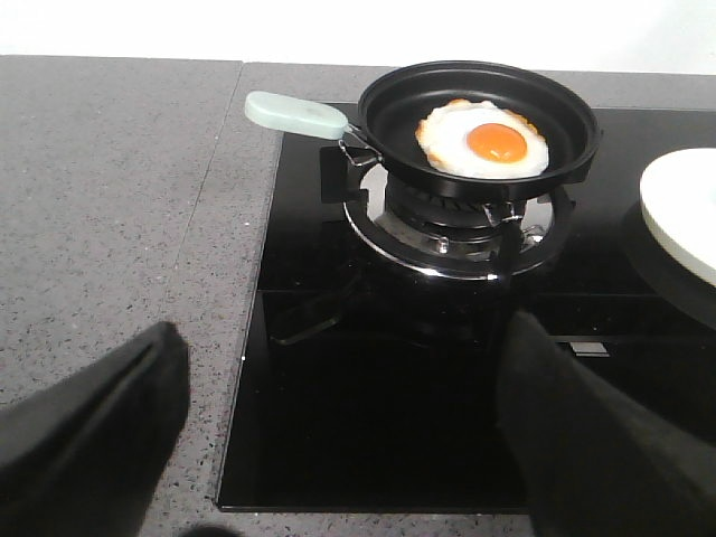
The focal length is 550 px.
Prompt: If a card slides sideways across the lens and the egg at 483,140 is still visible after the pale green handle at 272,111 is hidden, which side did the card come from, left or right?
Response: left

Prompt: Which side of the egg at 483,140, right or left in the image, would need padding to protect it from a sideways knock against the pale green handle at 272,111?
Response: left

